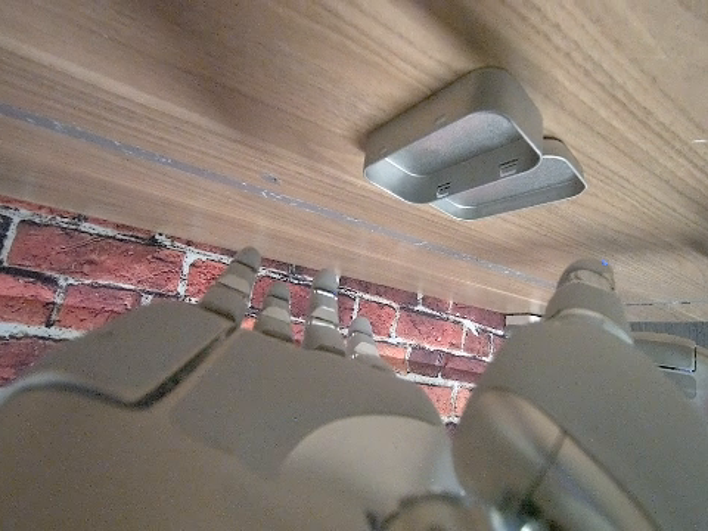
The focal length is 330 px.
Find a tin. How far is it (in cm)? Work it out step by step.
Pixel: (477, 148)
Edges: (377, 182), (532, 104)
Span in pixels = sqrt((532 - 377)^2 + (182 - 104)^2) = 174 px
Real span: about 9.8 cm
Depth = focal length * real span / span in pixels = 330 * 9.8 / 174 = 18.6 cm
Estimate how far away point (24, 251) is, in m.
0.41
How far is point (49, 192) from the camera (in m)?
0.37
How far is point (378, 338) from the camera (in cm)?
65.0
